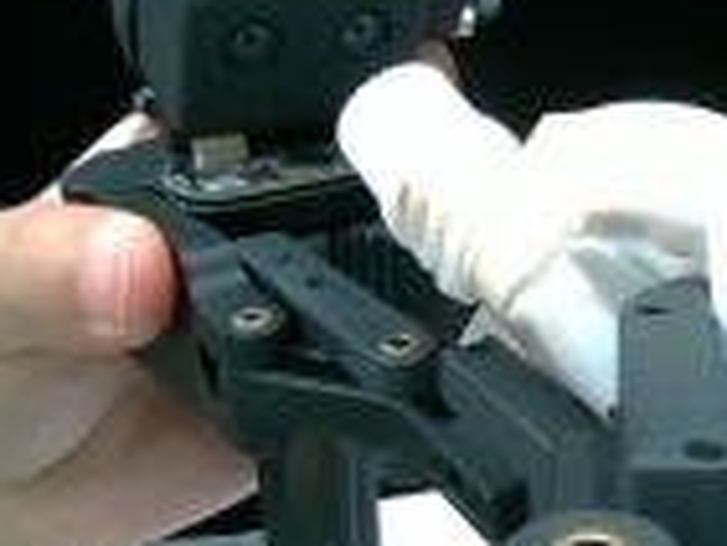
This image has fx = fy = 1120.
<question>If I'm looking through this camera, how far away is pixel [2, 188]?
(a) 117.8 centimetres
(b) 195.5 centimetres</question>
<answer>(a) 117.8 centimetres</answer>
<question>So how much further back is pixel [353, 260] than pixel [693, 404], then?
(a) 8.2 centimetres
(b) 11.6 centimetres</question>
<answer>(b) 11.6 centimetres</answer>
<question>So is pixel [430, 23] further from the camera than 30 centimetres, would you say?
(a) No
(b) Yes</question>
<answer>(a) No</answer>
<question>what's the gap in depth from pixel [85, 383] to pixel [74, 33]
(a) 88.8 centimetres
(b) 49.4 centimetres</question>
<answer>(a) 88.8 centimetres</answer>
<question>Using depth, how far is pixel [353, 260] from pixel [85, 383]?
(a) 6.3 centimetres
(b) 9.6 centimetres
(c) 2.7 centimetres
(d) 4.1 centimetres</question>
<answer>(a) 6.3 centimetres</answer>
